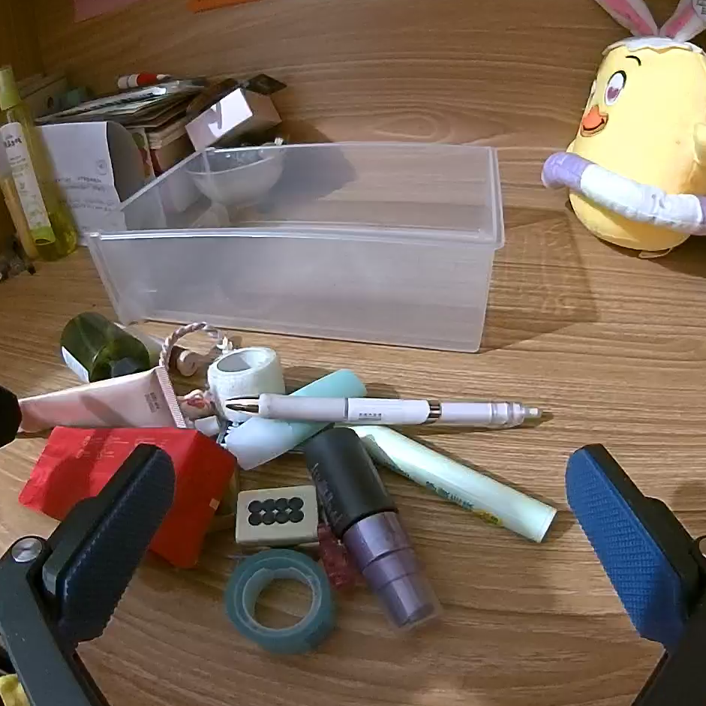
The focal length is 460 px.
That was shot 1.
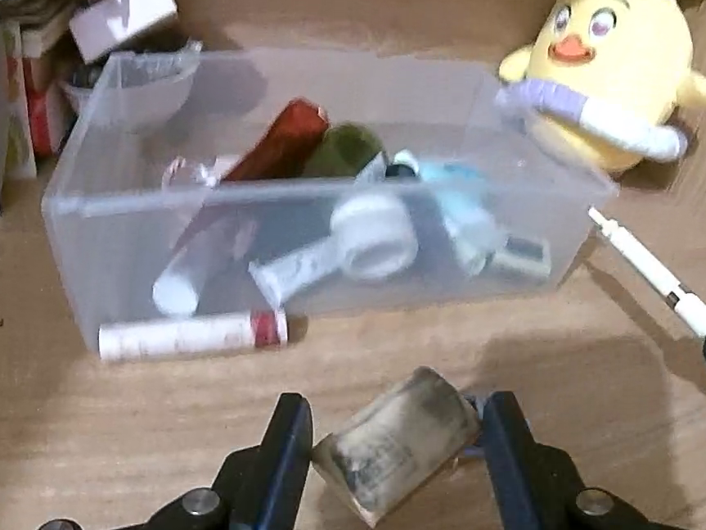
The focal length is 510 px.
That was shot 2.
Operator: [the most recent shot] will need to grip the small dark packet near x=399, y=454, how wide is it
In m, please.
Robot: Around 0.024 metres.
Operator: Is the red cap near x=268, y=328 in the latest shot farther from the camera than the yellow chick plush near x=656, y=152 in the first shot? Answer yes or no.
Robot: No.
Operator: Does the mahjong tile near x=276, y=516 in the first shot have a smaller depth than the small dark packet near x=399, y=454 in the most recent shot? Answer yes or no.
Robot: No.
